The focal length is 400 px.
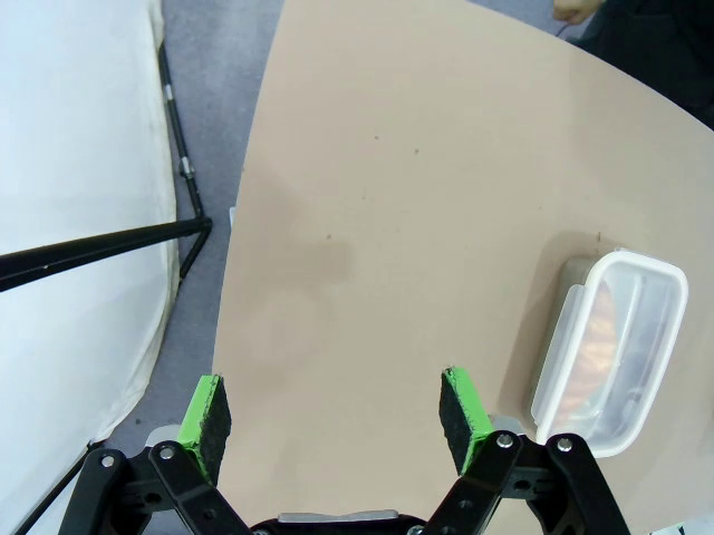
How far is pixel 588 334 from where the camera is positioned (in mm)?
310

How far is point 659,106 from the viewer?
1.006 feet

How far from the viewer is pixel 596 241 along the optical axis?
329 millimetres

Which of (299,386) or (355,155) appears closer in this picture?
(355,155)

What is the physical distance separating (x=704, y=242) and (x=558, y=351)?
25.3cm

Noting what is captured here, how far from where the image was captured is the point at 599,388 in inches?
14.26

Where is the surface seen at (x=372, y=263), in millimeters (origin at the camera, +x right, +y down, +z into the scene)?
(12, -8, 319)

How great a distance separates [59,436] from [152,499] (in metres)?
1.178

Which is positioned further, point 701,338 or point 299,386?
point 701,338

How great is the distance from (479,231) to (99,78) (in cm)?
93.2

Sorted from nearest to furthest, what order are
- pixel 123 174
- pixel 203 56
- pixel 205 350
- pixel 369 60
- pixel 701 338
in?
pixel 369 60 < pixel 701 338 < pixel 123 174 < pixel 203 56 < pixel 205 350

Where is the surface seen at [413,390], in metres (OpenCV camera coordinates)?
(0.050, 0.103, 0.344)

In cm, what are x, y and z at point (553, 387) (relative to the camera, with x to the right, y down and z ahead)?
(16.3, 9.4, 29.8)

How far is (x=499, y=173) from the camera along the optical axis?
31.1cm

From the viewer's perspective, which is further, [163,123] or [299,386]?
[163,123]

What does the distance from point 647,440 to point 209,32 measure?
1.401 metres

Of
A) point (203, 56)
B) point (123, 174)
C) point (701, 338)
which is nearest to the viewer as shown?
point (701, 338)

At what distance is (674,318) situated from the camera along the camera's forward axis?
0.290 m

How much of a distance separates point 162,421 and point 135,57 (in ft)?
3.920

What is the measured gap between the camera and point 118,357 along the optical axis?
1033 mm

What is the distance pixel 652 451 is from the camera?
396 millimetres

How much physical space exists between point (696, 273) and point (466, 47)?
0.358 metres

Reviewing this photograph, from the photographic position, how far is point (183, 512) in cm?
7.1
